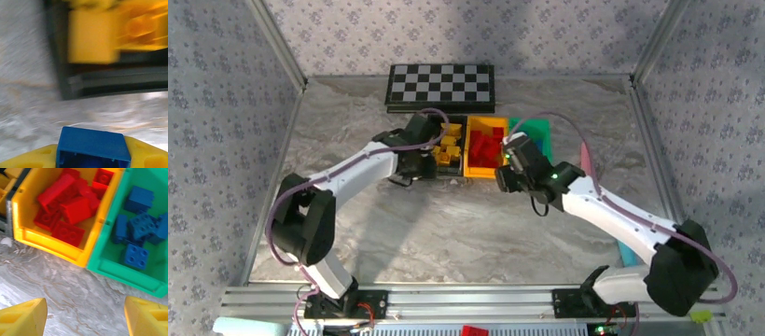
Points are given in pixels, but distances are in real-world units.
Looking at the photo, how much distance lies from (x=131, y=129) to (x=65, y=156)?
0.113 meters

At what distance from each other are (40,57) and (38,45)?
0.011 metres

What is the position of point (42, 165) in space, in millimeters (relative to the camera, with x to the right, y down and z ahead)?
(-17, 33, 68)

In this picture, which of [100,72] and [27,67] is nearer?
[100,72]

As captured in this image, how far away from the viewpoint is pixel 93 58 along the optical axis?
125 mm

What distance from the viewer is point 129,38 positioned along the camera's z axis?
12.1cm

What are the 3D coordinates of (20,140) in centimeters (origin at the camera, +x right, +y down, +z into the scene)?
(-6.1, 5.5, 16.3)

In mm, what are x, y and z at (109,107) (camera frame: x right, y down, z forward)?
(25, 23, 165)

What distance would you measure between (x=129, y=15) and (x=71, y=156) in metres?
0.101

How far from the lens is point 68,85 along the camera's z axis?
12.1 centimetres

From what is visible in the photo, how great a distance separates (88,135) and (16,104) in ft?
0.344

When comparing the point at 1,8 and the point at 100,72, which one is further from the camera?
the point at 1,8

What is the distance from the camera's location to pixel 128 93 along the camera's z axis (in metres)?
0.133

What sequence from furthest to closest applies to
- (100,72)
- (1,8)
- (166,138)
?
(166,138) > (1,8) > (100,72)

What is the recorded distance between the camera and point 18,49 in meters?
0.155

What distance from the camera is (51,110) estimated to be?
0.532 feet

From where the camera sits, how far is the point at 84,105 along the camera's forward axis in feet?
0.537

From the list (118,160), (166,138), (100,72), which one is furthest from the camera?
(166,138)

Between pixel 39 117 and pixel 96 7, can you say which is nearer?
pixel 96 7

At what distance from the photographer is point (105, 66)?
12.3 centimetres

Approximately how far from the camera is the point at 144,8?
121mm

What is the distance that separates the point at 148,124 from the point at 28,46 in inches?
5.47

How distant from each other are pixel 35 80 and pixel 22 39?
4.0 cm
